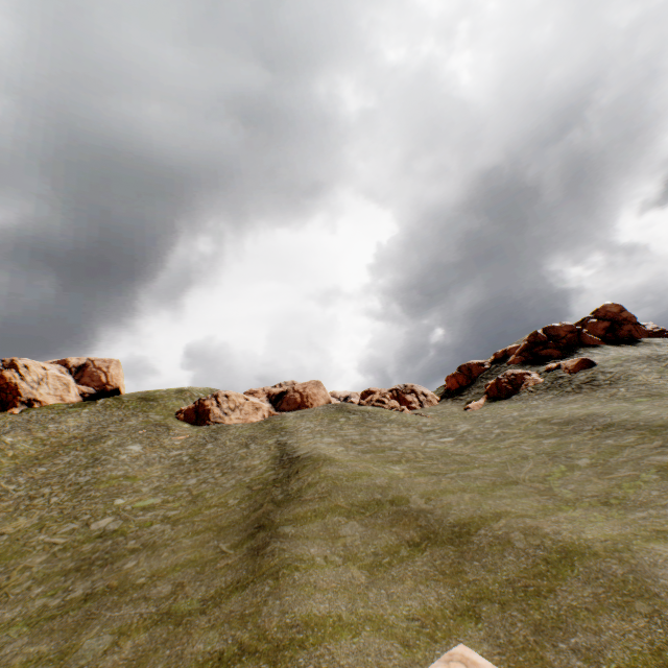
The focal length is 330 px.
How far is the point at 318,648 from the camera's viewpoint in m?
7.64

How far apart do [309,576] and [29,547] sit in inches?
743

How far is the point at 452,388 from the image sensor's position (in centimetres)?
5747

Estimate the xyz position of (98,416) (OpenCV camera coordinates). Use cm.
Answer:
(-3904, 1376, 5541)

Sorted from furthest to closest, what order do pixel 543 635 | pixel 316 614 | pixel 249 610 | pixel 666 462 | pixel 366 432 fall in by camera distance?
1. pixel 366 432
2. pixel 666 462
3. pixel 249 610
4. pixel 316 614
5. pixel 543 635

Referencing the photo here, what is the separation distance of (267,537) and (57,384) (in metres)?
71.9

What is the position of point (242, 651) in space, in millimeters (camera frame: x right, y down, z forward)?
(-2209, 7687, 8078)

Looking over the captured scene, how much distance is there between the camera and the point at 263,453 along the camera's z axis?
2956 cm

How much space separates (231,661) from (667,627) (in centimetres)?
945

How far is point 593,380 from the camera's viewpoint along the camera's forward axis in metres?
33.3

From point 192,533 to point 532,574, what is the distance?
1501cm

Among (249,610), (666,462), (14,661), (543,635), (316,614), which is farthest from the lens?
(666,462)

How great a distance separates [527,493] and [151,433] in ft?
143

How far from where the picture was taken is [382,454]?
23.9 metres

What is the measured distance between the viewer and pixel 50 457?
35562mm

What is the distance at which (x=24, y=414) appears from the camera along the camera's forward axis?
55344mm

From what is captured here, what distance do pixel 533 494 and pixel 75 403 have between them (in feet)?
242

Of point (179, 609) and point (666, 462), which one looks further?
point (666, 462)

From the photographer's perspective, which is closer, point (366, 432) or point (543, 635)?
point (543, 635)

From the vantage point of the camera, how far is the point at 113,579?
13.9 metres

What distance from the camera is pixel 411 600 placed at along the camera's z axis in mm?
9305

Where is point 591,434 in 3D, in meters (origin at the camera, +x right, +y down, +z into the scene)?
(15.61, 6.11, 20.27)

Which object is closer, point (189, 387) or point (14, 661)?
point (14, 661)
